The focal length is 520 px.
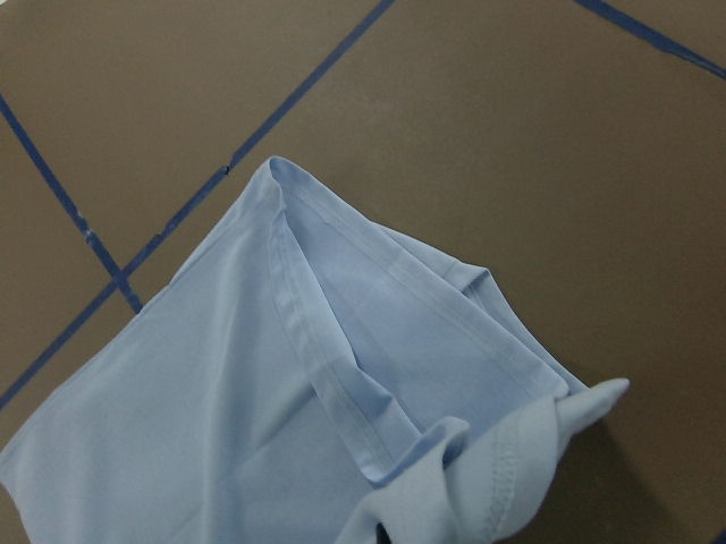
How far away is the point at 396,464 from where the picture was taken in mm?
310

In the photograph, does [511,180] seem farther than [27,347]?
No

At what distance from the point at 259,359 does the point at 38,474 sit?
0.202 m

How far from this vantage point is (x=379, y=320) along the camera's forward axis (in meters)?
0.343

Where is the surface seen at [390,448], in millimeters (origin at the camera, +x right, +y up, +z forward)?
(16, -107, 315)

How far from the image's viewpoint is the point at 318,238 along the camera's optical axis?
0.375m

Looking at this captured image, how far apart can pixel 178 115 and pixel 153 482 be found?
0.301m

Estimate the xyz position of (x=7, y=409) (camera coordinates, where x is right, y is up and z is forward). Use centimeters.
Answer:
(-29.4, -11.5, 43.0)

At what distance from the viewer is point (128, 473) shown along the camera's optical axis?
37.4cm

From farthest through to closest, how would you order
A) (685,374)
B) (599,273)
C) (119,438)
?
(119,438) > (599,273) > (685,374)

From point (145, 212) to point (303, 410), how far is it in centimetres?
22.5

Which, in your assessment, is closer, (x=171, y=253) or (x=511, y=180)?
(x=511, y=180)

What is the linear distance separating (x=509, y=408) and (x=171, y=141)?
351 mm

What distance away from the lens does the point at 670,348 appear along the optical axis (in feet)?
0.955

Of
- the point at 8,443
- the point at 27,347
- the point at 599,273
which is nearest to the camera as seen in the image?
the point at 599,273

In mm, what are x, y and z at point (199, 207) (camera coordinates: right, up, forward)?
(-134, 51, 425)

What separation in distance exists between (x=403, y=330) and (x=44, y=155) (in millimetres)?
402

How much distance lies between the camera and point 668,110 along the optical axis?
1.076 feet

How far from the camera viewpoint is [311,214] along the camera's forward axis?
0.382 meters

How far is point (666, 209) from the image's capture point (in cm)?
31.2

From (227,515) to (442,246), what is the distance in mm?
223

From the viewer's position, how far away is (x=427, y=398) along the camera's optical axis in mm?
320

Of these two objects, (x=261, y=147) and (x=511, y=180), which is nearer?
(x=511, y=180)
